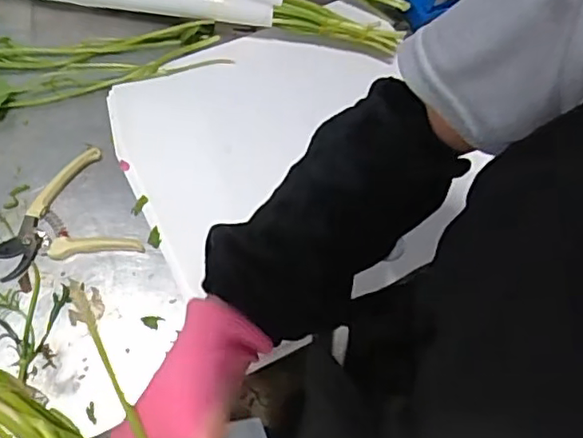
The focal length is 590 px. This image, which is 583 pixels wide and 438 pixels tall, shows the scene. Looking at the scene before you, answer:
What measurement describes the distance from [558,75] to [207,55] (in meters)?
0.54

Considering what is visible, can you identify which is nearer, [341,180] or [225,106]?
[341,180]

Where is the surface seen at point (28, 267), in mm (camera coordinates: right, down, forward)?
(-286, 53, 607)

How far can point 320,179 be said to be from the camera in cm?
38.2

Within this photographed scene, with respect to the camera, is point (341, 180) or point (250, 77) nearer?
point (341, 180)

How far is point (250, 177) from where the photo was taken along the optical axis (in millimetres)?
726

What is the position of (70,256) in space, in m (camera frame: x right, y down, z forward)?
(-0.241, 0.041, 0.616)

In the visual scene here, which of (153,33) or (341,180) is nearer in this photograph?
(341,180)

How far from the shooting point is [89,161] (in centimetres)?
65.2

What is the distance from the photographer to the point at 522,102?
1.042ft

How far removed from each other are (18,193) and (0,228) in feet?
0.16

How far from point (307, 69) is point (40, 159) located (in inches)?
14.47

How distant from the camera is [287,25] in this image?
741mm

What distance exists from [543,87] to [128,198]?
468mm

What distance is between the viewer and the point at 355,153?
1.262ft

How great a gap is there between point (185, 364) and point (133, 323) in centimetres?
28.8

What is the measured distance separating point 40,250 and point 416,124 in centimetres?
42.6

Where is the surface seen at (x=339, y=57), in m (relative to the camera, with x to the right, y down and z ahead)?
(0.059, -0.214, 0.789)

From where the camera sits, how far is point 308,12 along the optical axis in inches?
29.60

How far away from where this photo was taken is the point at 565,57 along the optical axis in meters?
0.28

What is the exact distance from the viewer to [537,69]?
300 millimetres
